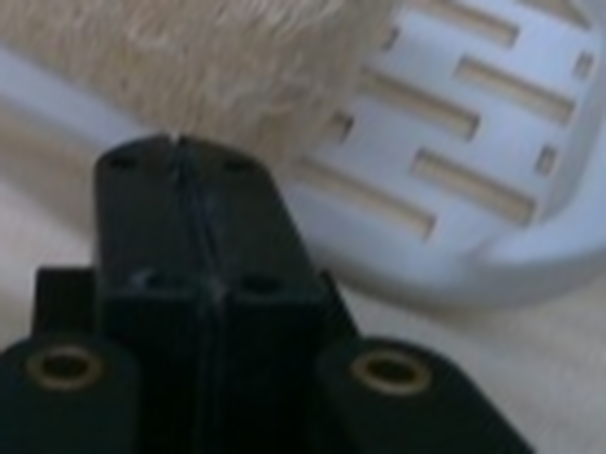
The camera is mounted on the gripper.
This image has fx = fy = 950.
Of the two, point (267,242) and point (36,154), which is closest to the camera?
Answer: Out of point (267,242) and point (36,154), closest to the camera is point (267,242).
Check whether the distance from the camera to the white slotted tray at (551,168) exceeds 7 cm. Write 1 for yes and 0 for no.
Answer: 1
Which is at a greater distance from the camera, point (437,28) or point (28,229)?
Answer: Of point (437,28) and point (28,229), the more distant from the viewpoint is point (437,28).
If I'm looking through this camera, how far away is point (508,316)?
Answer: In camera coordinates, point (508,316) has a depth of 13.8 cm.
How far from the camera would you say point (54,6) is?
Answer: Point (54,6) appears at a camera distance of 10.8 cm.
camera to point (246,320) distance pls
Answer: The depth of point (246,320) is 7.7 cm.
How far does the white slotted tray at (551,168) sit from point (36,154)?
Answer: In the real scene, point (36,154) and the white slotted tray at (551,168) are separated by 7.4 cm, point to point.
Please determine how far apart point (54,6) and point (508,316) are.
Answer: From point (54,6) to point (508,316) it is 7.3 cm.
